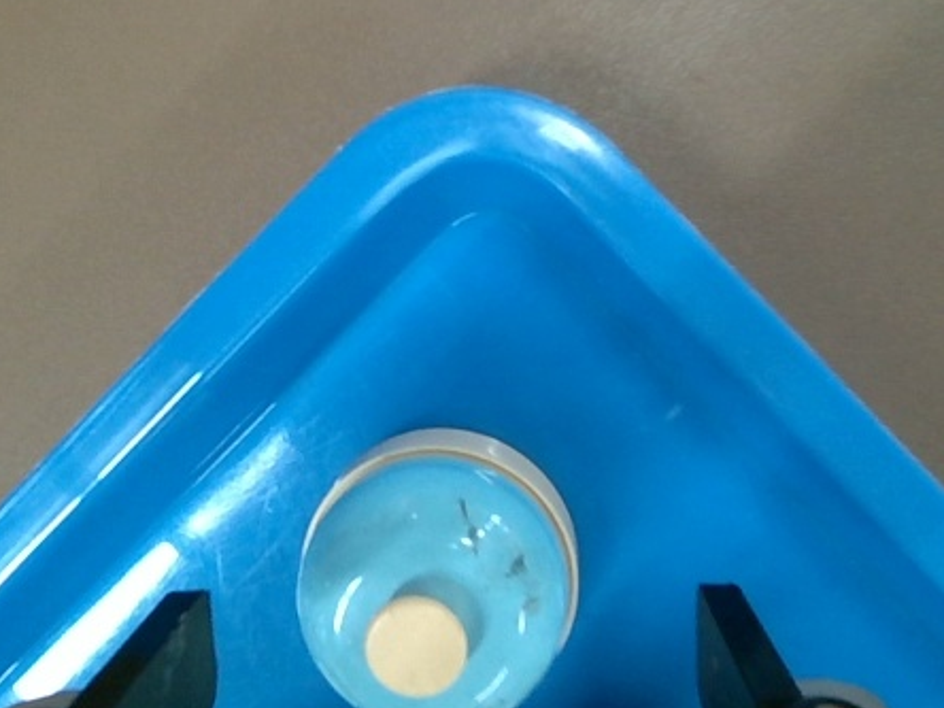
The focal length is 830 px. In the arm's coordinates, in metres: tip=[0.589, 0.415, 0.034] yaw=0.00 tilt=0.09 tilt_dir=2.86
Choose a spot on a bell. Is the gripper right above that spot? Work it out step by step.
Bell: at (436, 583)
Spot straight below the gripper: (454, 602)
Error right in the image ≈ -0.003 m
Error up in the image ≈ 0.005 m
Image right, in the arm's axes = (cos(yaw), sin(yaw)) = (cos(0.00), sin(0.00)) = (1.000, 0.000)
Image up, in the arm's axes = (-sin(yaw), cos(yaw)) = (0.000, 1.000)
Move = error right × image right + error up × image up = -0.003 × (1.000, 0.000) + 0.005 × (0.000, 1.000) = (-0.003, 0.005) m
Goal = tip + move = (0.589, 0.415) + (-0.003, 0.005) = (0.586, 0.420) m
Length of the move = √((-0.003)² + 0.005²) = 0.006 m
Lined up (within 0.02 m)? 0.006 < 0.02, so yes
